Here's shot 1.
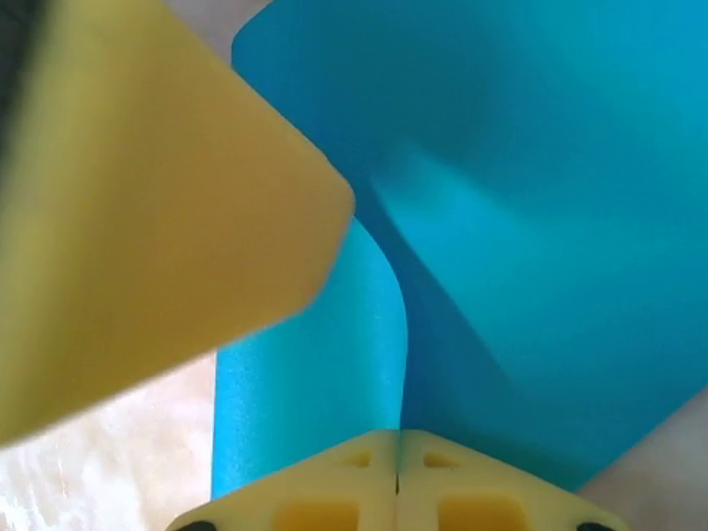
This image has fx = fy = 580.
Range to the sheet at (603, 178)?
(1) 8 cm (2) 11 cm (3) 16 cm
(1)
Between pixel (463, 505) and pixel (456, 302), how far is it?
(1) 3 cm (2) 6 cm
(1)
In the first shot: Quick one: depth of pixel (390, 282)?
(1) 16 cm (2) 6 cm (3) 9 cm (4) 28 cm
(3)
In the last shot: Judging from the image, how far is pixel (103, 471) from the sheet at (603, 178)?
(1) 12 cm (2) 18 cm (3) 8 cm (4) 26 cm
(1)
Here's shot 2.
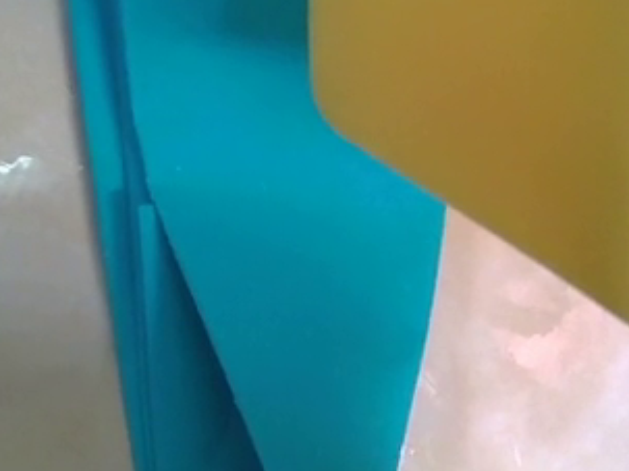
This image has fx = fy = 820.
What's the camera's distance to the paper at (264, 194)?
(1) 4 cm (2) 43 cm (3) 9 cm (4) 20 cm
(3)
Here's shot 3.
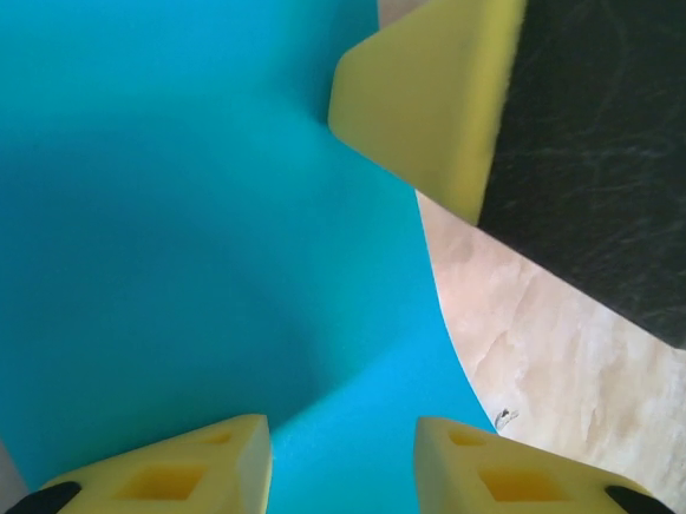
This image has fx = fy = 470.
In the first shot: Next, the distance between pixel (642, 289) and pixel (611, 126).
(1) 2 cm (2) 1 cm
(1)
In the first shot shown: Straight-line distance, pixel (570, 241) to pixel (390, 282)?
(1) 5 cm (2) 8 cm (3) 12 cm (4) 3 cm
(4)
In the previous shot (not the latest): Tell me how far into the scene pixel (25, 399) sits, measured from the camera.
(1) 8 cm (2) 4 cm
(1)
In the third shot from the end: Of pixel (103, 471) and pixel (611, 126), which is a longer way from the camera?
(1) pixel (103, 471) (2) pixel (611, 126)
(1)
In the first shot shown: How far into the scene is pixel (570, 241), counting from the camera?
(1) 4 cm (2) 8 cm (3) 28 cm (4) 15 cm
(2)
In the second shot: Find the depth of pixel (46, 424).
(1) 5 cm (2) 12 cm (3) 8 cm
(3)
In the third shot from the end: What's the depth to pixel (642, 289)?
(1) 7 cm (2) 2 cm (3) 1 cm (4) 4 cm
(1)
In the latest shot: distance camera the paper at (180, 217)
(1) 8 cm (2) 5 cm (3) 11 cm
(1)
